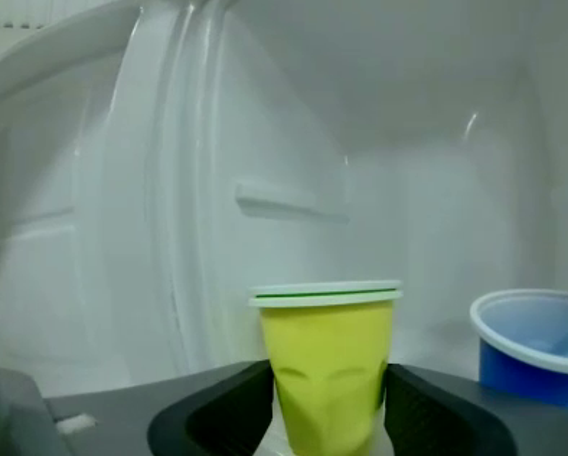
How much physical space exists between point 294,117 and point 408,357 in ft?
0.73

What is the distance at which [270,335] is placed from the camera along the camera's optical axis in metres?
0.08

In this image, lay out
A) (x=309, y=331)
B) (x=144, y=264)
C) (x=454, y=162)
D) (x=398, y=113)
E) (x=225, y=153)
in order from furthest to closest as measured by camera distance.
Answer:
(x=398, y=113) → (x=454, y=162) → (x=225, y=153) → (x=144, y=264) → (x=309, y=331)

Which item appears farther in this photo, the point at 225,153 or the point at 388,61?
the point at 388,61

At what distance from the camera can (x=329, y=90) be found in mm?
217

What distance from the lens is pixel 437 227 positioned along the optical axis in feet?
0.53

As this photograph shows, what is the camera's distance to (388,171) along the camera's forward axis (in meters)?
0.20

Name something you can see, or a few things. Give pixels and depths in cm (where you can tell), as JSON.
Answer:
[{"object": "blue cup", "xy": [555, 348]}, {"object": "yellow-green cup", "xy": [327, 365], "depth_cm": 6.5}]

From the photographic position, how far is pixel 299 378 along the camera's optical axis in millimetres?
70

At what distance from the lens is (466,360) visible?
11.4 cm

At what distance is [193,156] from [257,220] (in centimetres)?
5.3

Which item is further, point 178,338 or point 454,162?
point 454,162

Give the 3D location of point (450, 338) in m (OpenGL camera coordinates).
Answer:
(0.146, -0.097, -0.142)

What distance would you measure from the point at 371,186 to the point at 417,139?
0.213 ft

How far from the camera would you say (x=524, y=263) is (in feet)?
0.35

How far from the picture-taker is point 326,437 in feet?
0.22

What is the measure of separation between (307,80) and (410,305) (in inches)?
9.38

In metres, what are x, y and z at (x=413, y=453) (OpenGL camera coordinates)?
(0.041, -0.078, -0.043)
